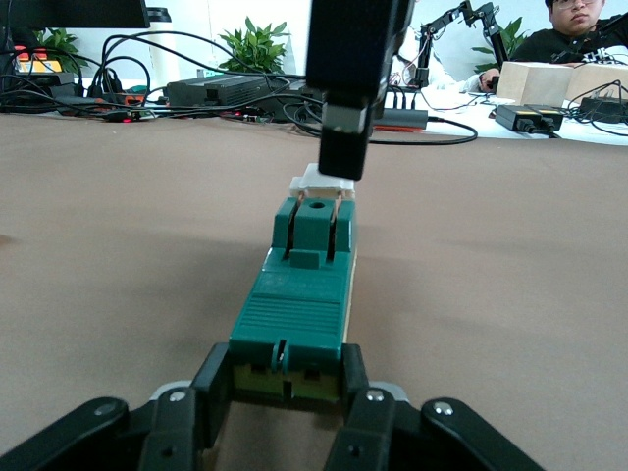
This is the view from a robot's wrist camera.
the spot at (406,368) minus the spot at (509,432) depth:
2.7 centimeters
the spot at (518,167) minus the narrow dark-green block near (298,294) depth:
27.7 centimeters
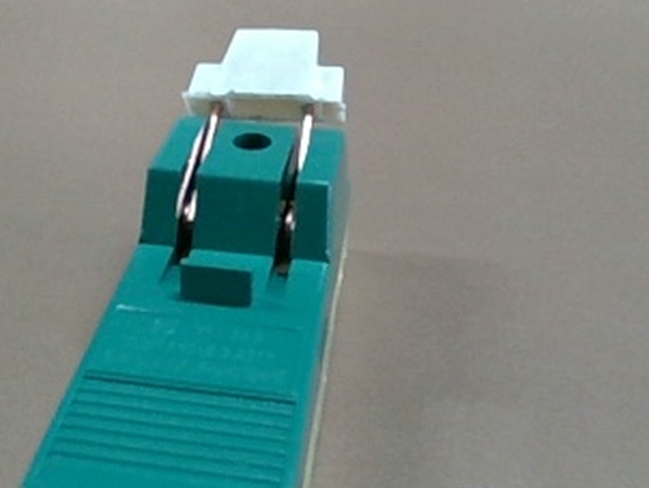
the white slider near (269,78) minus the switch near (194,405) depth:
5.7 centimeters
the spot at (123,263) minus the spot at (237,441) depth:
9.0 centimeters
